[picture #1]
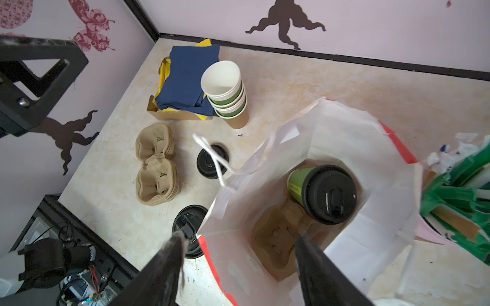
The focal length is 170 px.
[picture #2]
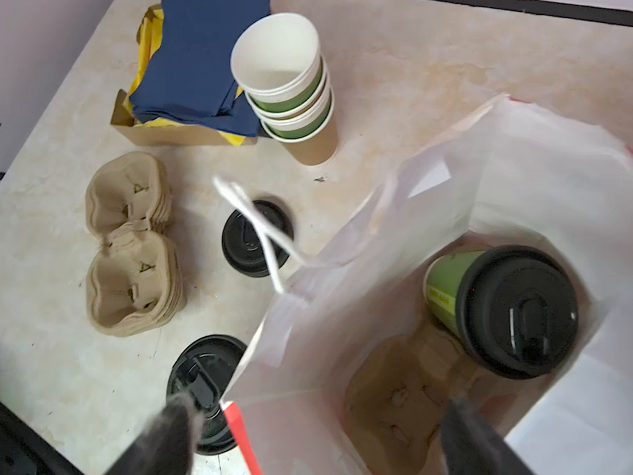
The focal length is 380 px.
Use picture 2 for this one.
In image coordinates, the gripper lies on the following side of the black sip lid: left.
